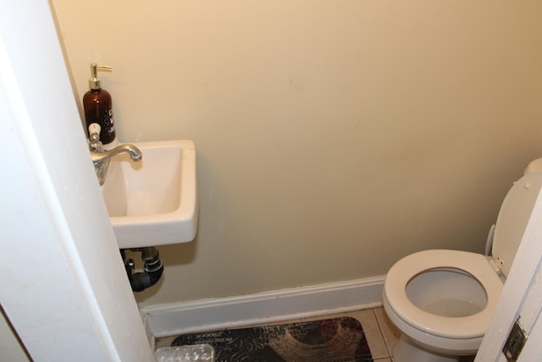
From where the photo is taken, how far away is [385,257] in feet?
5.72

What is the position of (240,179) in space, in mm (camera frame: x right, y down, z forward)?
(-106, -6, 1419)

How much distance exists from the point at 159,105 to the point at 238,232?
57 centimetres

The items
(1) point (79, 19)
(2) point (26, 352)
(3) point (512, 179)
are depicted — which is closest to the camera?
(2) point (26, 352)

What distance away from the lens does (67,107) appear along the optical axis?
0.48 metres

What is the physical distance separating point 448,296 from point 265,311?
0.76 meters

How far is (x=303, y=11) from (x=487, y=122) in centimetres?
79

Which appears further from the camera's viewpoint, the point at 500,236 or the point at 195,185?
the point at 500,236

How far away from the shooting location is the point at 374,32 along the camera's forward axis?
121 cm

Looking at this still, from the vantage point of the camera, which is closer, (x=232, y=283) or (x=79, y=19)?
(x=79, y=19)

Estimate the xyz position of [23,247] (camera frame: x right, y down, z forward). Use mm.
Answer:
(-273, 73, 447)

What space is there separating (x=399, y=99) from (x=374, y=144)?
18cm

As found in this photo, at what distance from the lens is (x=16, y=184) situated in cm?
41

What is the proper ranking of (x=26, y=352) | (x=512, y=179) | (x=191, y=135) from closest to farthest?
(x=26, y=352)
(x=191, y=135)
(x=512, y=179)

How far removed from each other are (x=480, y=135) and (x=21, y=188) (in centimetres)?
147

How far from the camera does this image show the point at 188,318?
174cm

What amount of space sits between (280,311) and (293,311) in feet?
0.20

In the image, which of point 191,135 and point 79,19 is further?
point 191,135

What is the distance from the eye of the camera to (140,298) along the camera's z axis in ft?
5.42

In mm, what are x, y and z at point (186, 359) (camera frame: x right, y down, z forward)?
(-233, 492, 1110)

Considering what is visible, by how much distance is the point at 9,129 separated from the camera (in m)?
0.39

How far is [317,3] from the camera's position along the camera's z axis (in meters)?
1.14

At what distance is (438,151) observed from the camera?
4.85 ft
